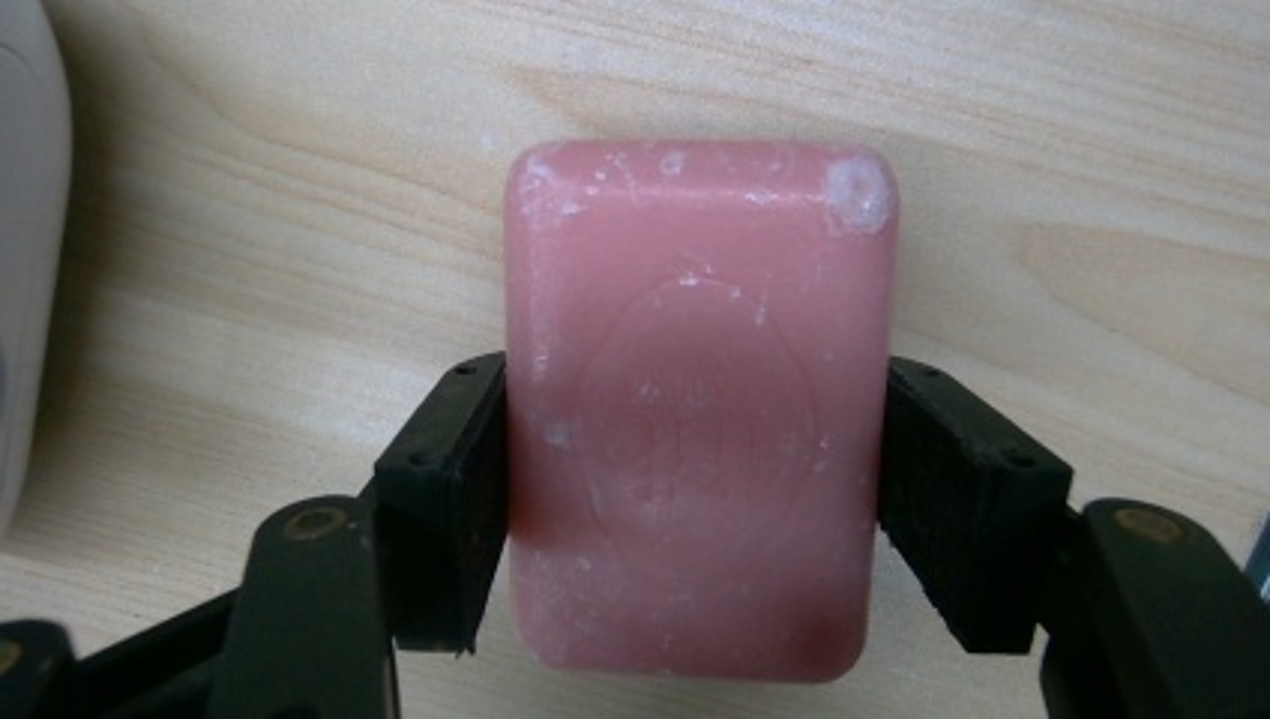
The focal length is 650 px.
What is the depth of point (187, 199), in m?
0.12
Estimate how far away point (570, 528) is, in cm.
8.1
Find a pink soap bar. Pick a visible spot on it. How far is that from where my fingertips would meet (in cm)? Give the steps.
Where the fingertips would meet: pixel (685, 397), depth ~ 11.2 cm
Pink soap bar: pixel (702, 250), depth ~ 7.5 cm
Forward = object depth - fingertip depth = 7.5 - 11.2 = -3.7 cm
Right of the fingertips ~ -0.1 cm
Down from the fingertips ~ -1.9 cm
Straight-line distance = sqrt(forward**2 + right**2 + down**2) = sqrt((-3.7)**2 + (-0.1)**2 + (-1.9)**2) = 4.2 cm
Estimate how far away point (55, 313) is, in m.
0.12
